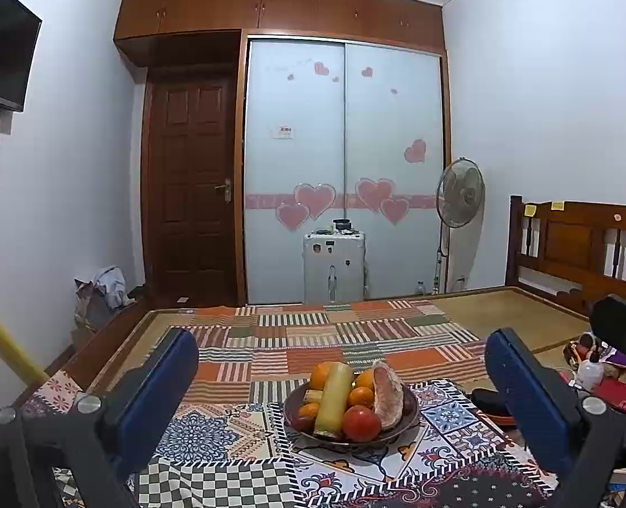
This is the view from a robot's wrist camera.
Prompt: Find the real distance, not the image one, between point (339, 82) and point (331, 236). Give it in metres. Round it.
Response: 1.13 m or so.

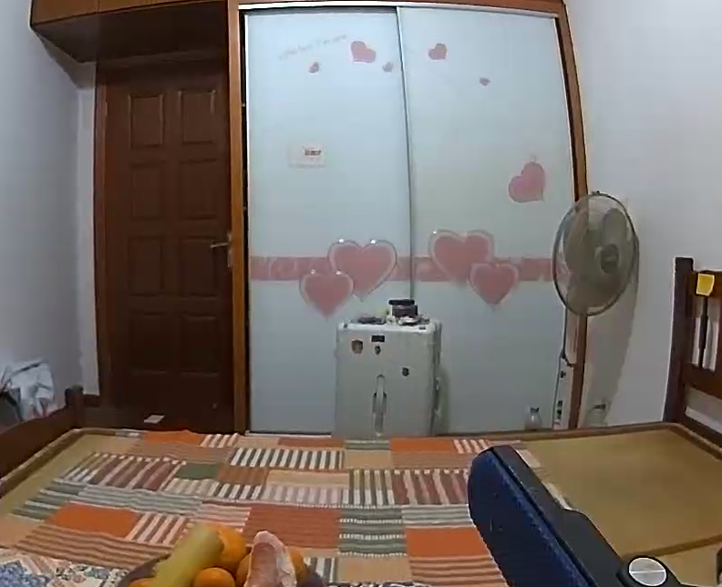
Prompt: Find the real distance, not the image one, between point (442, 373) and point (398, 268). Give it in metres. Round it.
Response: 0.48 m or so.

